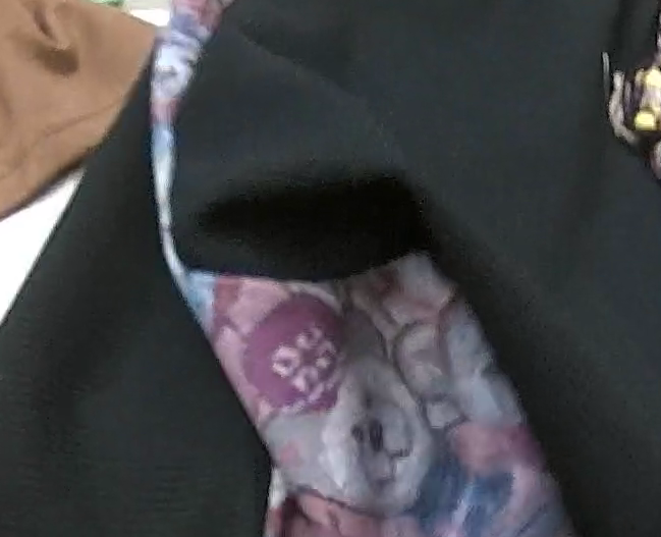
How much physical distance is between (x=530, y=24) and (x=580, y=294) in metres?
0.146

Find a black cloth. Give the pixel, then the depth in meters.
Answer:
[78,470], 0.150 meters

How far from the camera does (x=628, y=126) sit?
294 millimetres

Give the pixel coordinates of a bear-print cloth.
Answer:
(404,470)

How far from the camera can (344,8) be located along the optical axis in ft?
0.924

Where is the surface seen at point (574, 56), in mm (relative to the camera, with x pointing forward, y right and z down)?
(306, 104, -95)

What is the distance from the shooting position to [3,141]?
0.687ft

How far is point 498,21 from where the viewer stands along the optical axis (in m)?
0.305

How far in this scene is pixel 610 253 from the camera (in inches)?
9.41

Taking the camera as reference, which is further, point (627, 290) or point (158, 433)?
point (627, 290)

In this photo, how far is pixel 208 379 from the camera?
0.172 meters

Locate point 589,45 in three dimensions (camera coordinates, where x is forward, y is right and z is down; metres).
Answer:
(0.315, 0.114, -0.104)

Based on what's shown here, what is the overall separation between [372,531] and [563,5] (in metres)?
0.270

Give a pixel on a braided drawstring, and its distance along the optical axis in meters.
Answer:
(654, 103), 0.307 meters

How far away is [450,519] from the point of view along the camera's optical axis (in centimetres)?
16.9

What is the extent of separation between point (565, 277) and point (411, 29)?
0.119 m

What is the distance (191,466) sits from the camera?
158mm

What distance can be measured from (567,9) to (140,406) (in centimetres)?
27.3
